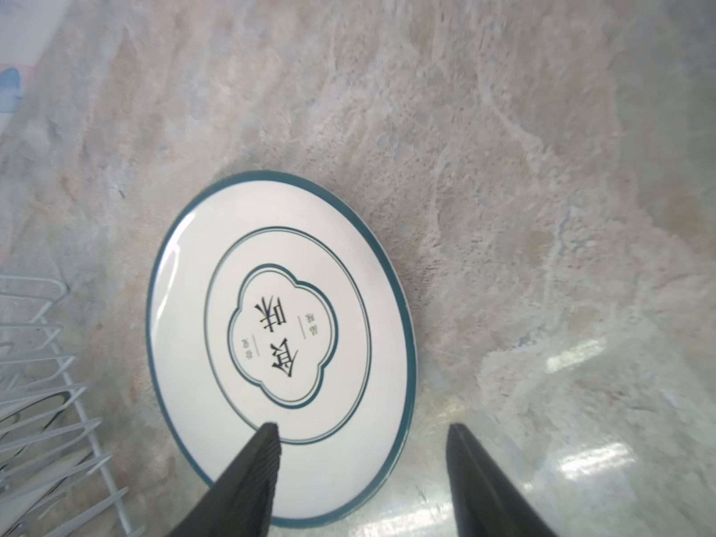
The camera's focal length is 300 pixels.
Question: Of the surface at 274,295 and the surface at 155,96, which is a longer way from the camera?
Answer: The surface at 155,96

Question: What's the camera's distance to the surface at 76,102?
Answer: 256mm

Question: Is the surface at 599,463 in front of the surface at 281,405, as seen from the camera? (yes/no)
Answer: Yes

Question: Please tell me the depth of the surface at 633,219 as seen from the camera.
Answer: 114mm

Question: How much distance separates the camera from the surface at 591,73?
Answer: 118mm

